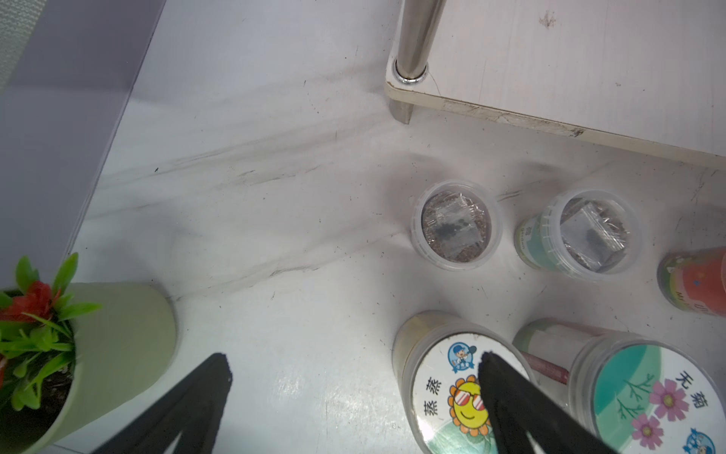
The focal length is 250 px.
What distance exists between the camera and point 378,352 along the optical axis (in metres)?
0.244

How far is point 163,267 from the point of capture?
0.265 meters

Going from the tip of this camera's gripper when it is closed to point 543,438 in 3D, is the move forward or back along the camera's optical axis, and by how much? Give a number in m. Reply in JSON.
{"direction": "back", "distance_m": 0.030}

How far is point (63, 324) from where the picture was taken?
159 millimetres

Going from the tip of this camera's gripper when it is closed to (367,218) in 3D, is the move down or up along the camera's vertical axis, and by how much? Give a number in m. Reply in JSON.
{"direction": "up", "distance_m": 0.055}

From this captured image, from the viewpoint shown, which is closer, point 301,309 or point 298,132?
point 301,309

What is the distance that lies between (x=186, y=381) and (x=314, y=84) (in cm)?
29.4

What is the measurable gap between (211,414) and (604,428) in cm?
21.4

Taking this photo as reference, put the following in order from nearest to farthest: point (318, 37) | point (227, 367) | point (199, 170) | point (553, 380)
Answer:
point (227, 367)
point (553, 380)
point (199, 170)
point (318, 37)

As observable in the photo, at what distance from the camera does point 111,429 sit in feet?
0.789

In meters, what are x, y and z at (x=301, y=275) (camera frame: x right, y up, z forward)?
(-0.056, -0.049, 0.259)

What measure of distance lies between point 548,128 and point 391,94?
13.8 cm

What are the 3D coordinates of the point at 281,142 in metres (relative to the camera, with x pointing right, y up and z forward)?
(-0.084, 0.085, 0.285)

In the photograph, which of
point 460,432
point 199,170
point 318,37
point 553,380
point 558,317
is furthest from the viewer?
point 318,37

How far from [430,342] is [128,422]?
0.294 meters

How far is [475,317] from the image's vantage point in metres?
0.247

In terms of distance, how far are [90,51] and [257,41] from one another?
0.192 m

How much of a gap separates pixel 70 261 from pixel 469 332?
265 mm

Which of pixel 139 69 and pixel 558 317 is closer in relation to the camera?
pixel 558 317

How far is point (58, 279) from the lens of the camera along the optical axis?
164mm

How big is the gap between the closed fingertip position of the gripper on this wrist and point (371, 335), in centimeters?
16.1

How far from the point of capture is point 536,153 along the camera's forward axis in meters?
0.274

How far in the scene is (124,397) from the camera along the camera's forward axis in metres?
0.207

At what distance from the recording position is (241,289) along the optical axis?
0.258 m

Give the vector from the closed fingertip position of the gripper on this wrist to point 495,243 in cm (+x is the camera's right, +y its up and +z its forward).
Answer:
(10.5, 3.6, 9.8)

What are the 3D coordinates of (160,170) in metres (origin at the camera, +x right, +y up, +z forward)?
(-0.218, 0.055, 0.284)

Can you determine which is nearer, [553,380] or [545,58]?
[553,380]
